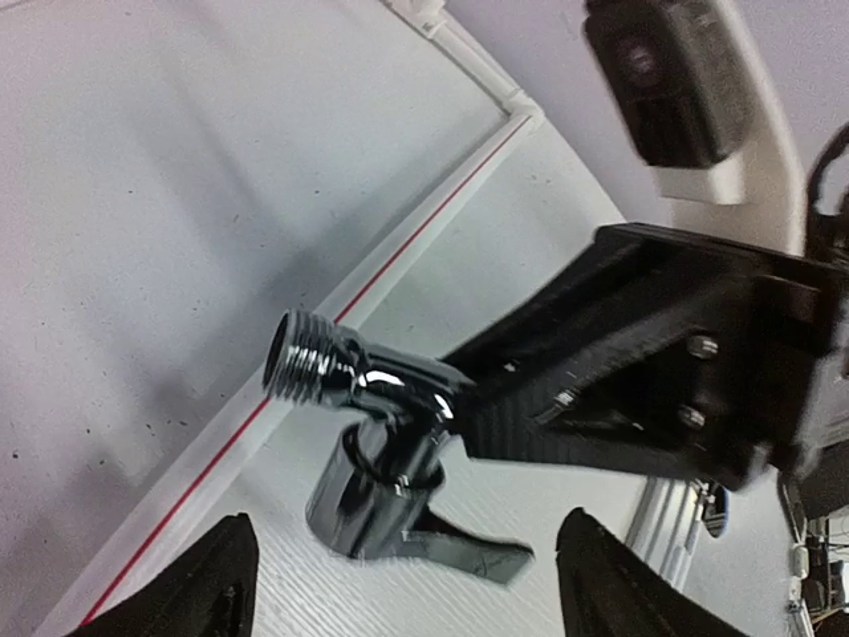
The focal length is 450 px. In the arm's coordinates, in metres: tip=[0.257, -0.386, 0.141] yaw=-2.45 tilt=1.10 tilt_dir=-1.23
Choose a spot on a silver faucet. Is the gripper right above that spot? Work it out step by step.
Silver faucet: at (365, 445)
Where the gripper would land: (386, 540)
Offset right in the picture ~ -0.011 m
Offset up in the picture ~ 0.022 m
Picture right, in the arm's axes = (cos(yaw), sin(yaw)) = (cos(-2.45), sin(-2.45)) = (-0.770, -0.638)
Picture up, in the arm's axes = (-sin(yaw), cos(yaw)) = (0.638, -0.770)
Move = offset right * picture right + offset up * picture up = -0.011 * (-0.770, -0.638) + 0.022 * (0.638, -0.770) = (0.023, -0.010) m
New position = tip + move = (0.257, -0.386) + (0.023, -0.010) = (0.280, -0.396) m
Distance to move = sqrt(0.023**2 + (-0.010)**2) = 0.025 m
Lined up (within 0.02 m)? 0.025 >= 0.02, so no
